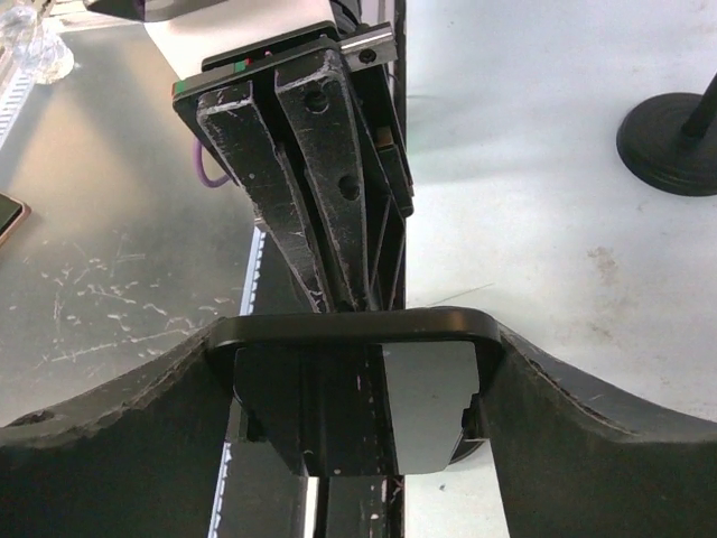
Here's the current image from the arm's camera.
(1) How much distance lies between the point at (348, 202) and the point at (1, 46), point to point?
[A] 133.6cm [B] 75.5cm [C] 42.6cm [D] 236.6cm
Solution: [B]
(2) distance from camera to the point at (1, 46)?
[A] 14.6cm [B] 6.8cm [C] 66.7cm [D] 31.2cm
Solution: [C]
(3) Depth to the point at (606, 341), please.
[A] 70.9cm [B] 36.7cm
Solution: [B]
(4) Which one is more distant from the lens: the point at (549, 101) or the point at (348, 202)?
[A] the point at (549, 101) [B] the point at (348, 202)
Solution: [A]
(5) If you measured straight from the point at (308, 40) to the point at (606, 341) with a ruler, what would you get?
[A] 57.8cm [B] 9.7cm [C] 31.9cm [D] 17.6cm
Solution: [C]
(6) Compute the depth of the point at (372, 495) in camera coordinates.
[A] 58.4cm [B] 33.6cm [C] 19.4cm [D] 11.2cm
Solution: [B]
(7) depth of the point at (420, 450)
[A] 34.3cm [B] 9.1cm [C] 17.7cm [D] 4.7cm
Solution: [C]
